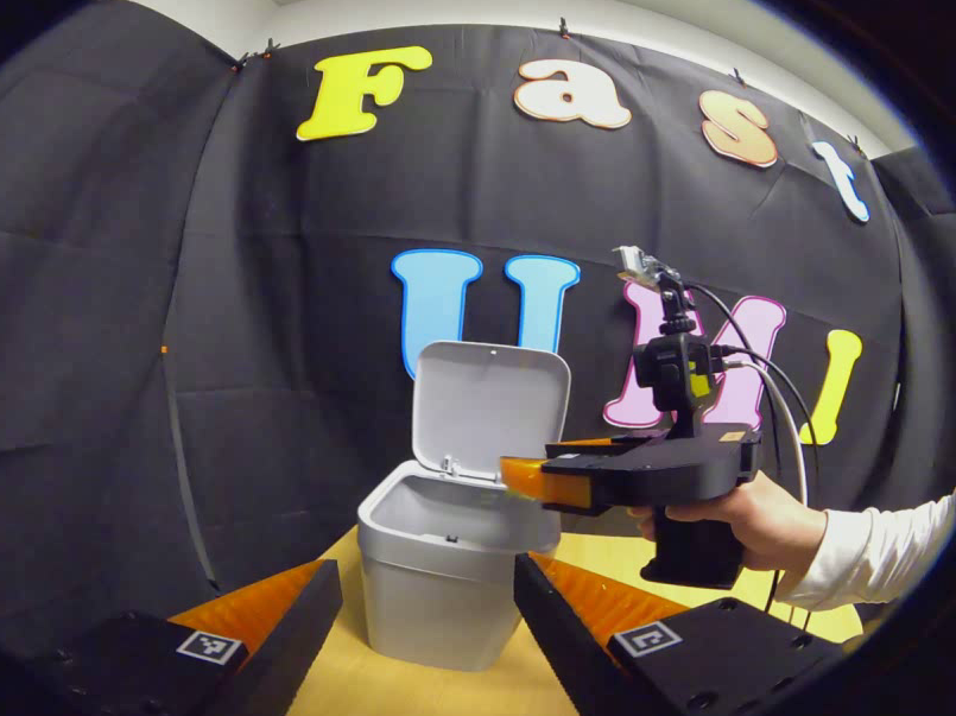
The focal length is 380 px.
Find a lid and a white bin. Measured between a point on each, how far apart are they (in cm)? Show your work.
Lid: pixel (489, 387), depth ≈ 47.8 cm
White bin: pixel (448, 530), depth ≈ 55.7 cm
Offset across the image ≈ 26.7 cm
Depth offset = 55.7 - 47.8 = 7.9 cm
Straight-line distance = √(offset across the image² + depth offset²) = √(26.7² + 7.9²) = 27.8 cm
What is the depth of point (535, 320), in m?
0.659
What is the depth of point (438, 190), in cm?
64.1
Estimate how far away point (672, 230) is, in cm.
54.1
